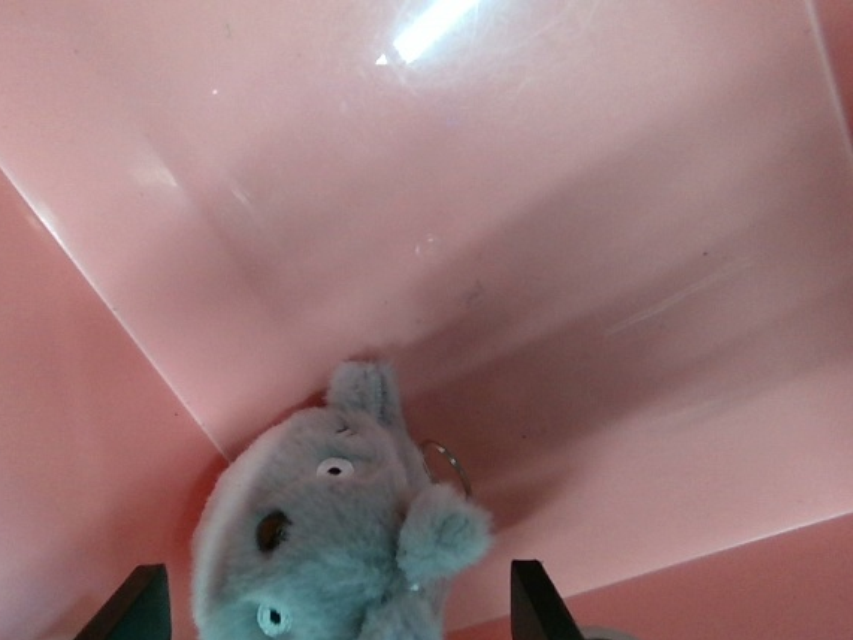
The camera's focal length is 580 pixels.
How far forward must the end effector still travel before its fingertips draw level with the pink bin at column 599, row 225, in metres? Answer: Approximately 0.015 metres.
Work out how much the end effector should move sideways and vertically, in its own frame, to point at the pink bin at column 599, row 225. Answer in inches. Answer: The alignment correction needed for the pink bin at column 599, row 225 in the gripper's frame is 3.0 inches right and 3.9 inches up.
